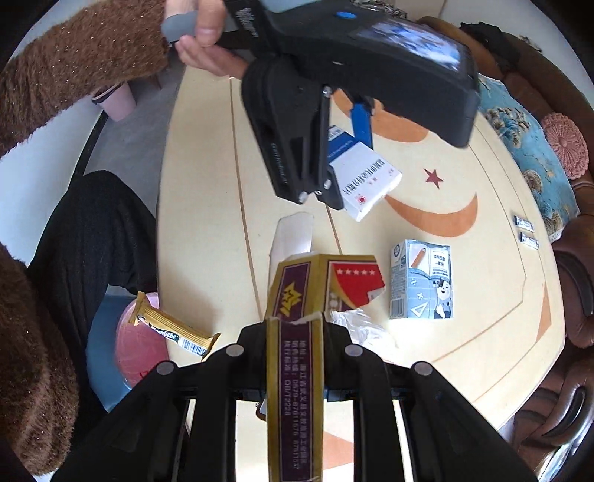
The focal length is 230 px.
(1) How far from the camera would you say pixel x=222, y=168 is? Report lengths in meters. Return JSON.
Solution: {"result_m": 0.285}
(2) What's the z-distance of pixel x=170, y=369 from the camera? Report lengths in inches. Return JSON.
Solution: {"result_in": 2.5}
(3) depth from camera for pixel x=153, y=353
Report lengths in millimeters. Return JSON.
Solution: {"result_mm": 492}
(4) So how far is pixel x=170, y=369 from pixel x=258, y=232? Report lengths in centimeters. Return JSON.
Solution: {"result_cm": 20.4}
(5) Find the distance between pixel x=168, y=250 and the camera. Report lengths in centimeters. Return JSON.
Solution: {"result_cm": 24.9}
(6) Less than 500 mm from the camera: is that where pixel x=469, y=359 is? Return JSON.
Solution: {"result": true}
